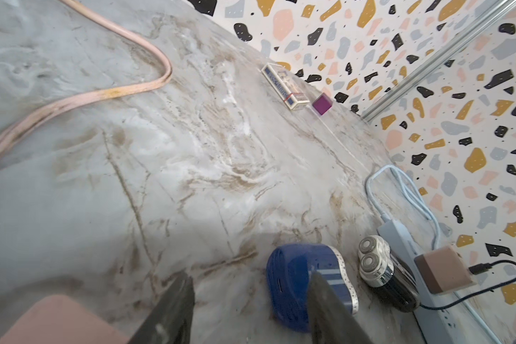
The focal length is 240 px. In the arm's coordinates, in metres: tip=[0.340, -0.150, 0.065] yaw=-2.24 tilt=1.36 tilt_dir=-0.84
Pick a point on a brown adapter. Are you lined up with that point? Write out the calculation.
Brown adapter: at (441, 266)
Where the gripper would land if lowered straight down: (183, 319)
Error right in the image ≈ 0.286 m
Error up in the image ≈ 0.081 m
Image right, in the arm's axes = (cos(yaw), sin(yaw)) = (cos(-2.24), sin(-2.24)) = (-0.620, -0.784)
Image up, in the arm's axes = (-sin(yaw), cos(yaw)) = (0.784, -0.620)
Move = error right × image right + error up × image up = 0.286 × (-0.620, -0.784) + 0.081 × (0.784, -0.620) = (-0.114, -0.274) m
New position = tip + move = (0.340, -0.150) + (-0.114, -0.274) = (0.226, -0.424) m
Distance to move = √((-0.114)² + (-0.274)²) = 0.297 m
Lined up (within 0.02 m)? 0.297 ≥ 0.02, so no
